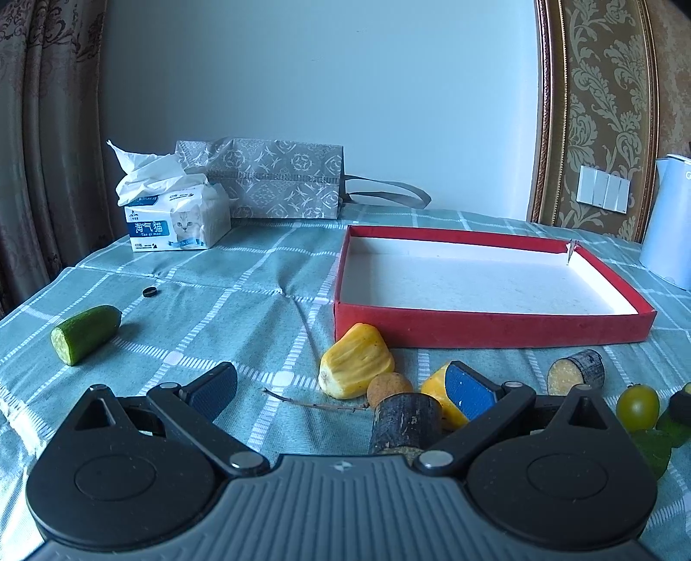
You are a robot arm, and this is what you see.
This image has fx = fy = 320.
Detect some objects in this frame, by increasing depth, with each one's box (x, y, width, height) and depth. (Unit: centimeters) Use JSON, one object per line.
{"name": "dark wood log piece", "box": [369, 393, 74, 70], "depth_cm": 13.1}
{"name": "yellow jackfruit piece", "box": [421, 362, 48, 69], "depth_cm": 15.3}
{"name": "small brown round fruit", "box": [367, 372, 47, 37], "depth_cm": 16.8}
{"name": "yellow jackfruit piece", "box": [318, 323, 76, 77], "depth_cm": 18.3}
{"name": "green cucumber piece", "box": [51, 305, 71, 61], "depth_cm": 18.6}
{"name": "red white box lid", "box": [334, 226, 322, 122], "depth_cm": 30.5}
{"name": "white tissue pack", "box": [108, 141, 123, 111], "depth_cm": 36.4}
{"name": "gray patterned gift bag", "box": [176, 137, 255, 82], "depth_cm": 48.0}

